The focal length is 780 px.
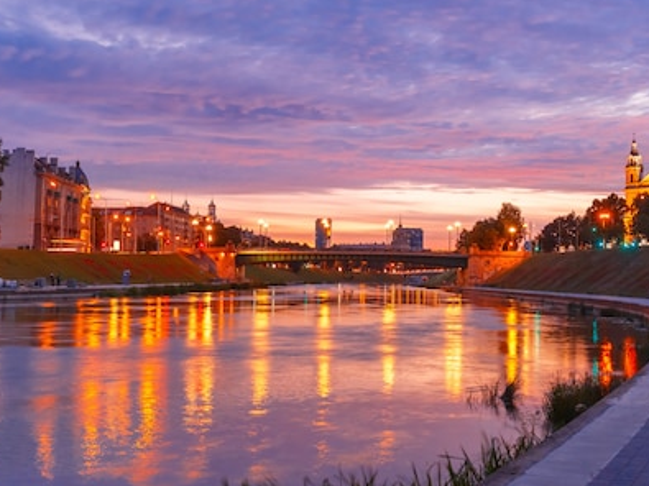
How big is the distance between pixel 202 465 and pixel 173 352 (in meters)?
16.5

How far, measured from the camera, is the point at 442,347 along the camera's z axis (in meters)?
31.2

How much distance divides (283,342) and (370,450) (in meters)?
20.5

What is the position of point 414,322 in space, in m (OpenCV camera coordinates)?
(5.59, 4.93, 47.59)

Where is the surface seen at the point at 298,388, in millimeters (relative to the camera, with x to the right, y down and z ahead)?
(-670, 3770, 20163)

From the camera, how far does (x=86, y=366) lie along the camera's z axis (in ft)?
79.1

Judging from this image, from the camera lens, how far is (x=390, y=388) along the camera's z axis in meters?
20.1

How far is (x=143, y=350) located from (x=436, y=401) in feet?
47.3

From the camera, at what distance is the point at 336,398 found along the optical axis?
60.9 ft

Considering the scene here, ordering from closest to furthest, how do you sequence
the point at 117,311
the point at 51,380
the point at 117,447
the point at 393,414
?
the point at 117,447 → the point at 393,414 → the point at 51,380 → the point at 117,311

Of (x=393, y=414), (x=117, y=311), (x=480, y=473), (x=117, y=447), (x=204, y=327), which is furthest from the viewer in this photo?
(x=117, y=311)

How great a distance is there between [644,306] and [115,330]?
32.0 metres

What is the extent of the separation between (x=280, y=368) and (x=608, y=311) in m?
38.4

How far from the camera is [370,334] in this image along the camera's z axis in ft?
127

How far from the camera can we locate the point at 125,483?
11.6 metres

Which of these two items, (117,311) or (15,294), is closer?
(117,311)

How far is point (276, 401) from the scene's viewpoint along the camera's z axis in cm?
1808

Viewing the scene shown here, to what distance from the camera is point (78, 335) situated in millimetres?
34733

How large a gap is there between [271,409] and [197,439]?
2.97 m

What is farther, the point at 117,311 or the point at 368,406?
the point at 117,311

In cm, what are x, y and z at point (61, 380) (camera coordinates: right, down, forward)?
(-702, 368, 2136)

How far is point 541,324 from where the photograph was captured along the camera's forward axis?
44259 millimetres
